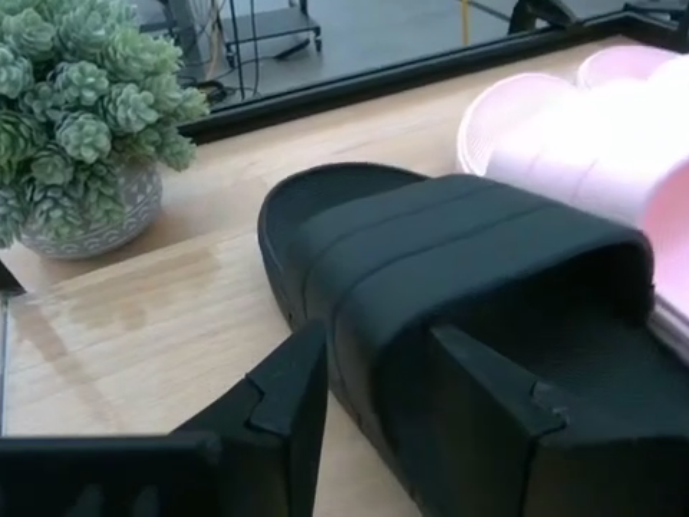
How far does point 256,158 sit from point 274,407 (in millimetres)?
307

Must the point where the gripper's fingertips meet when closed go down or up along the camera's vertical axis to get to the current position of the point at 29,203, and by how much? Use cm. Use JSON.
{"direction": "up", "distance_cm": 4.6}

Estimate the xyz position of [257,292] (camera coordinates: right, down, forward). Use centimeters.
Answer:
(-4.7, 1.8, 25.1)

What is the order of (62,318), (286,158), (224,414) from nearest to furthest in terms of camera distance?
(224,414)
(62,318)
(286,158)

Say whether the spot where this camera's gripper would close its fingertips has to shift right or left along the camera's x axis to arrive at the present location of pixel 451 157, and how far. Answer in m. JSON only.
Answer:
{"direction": "right", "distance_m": 0.070}

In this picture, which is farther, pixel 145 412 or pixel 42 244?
pixel 42 244

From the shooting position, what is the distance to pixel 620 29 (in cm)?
49.5

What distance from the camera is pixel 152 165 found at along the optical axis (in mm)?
262

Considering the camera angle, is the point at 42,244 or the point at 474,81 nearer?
the point at 42,244

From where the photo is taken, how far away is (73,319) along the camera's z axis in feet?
0.791

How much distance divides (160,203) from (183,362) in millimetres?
116

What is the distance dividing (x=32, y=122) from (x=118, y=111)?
0.121 feet

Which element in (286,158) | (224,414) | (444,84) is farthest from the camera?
(444,84)

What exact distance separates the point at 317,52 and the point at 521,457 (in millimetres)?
2917

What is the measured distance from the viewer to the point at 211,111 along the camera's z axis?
376 mm

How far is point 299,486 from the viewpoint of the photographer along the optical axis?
69mm

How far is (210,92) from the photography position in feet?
7.730

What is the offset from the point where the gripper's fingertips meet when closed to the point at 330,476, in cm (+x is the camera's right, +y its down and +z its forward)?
(-1.3, 6.2, 6.5)

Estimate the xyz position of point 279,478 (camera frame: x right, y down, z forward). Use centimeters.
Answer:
(-0.8, 2.7, 5.5)

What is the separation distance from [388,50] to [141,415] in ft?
9.239

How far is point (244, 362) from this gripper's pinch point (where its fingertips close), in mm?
126

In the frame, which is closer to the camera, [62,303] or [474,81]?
[62,303]

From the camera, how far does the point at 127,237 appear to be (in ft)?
0.891

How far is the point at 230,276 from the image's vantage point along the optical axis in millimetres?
261

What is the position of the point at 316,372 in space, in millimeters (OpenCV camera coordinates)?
(-5, 21, 85)

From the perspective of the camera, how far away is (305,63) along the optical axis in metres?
2.594

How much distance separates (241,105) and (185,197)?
10.9cm
